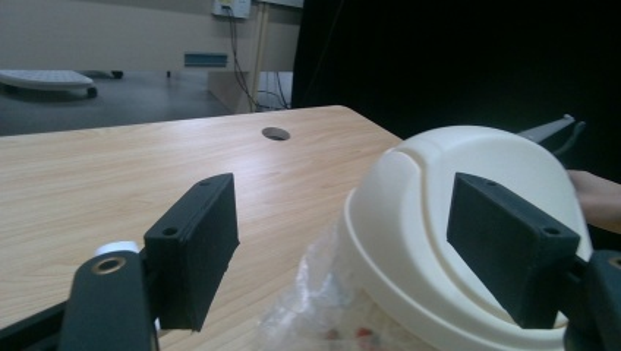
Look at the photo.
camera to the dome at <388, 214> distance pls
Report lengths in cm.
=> Its depth is about 14.9 centimeters.
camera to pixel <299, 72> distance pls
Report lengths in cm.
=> Its depth is about 155.9 centimeters.
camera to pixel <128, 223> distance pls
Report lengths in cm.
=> Its depth is about 31.7 centimeters.
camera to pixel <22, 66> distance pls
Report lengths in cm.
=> Its depth is about 113.4 centimeters.
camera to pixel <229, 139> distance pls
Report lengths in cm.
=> Its depth is about 49.7 centimeters.
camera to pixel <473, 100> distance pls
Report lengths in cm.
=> Its depth is about 114.5 centimeters.
